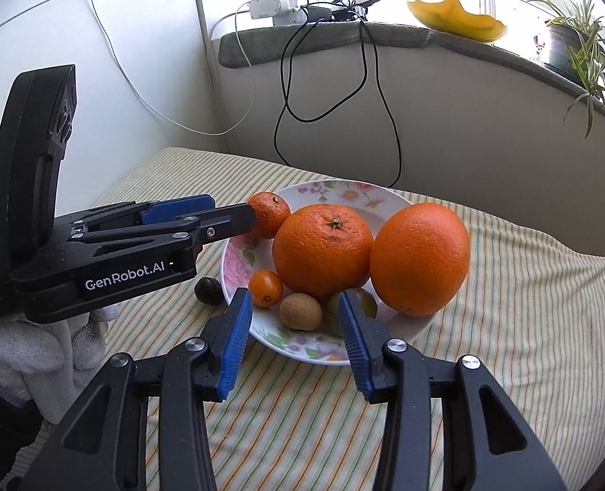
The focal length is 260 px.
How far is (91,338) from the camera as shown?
0.088m

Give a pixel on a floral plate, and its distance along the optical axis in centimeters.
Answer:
[333, 188], 24.5 centimeters

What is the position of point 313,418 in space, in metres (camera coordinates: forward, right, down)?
(0.136, 0.008, 0.109)

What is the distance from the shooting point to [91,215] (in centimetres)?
12.5

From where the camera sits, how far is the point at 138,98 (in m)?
0.342

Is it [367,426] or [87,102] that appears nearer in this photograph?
[367,426]

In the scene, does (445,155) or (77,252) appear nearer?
(77,252)

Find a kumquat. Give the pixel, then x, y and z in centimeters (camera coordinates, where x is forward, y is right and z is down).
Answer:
(265,287), at (16.4, -2.4, 2.7)

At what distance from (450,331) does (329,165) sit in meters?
0.418

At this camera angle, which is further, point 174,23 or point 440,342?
point 174,23

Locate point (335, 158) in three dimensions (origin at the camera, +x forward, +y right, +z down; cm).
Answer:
(49.0, 6.7, -17.2)

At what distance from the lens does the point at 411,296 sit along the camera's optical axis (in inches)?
5.07

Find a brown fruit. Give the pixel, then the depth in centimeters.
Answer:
[301, 312], 15.3 centimeters

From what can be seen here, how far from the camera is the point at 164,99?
15.50 inches

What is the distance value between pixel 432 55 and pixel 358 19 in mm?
139

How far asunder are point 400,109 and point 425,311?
0.362 meters

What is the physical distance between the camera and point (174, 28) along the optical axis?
1.067ft

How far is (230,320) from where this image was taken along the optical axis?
0.093 meters

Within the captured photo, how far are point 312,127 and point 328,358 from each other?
439mm

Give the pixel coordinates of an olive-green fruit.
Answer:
(365,302)

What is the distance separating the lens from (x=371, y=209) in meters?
0.232
